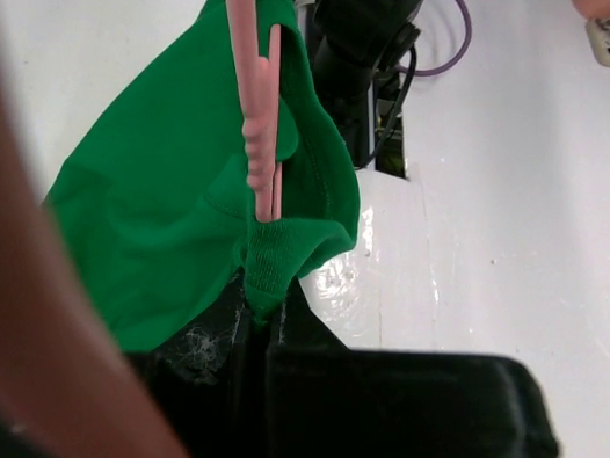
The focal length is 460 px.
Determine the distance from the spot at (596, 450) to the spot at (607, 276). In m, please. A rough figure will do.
~0.18 metres

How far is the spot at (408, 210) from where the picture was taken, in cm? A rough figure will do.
~47 centimetres

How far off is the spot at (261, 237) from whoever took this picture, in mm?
~121 millimetres

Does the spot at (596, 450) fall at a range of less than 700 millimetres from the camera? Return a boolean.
true

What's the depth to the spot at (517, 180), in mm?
~524 millimetres

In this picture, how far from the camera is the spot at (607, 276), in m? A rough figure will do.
~0.51 metres

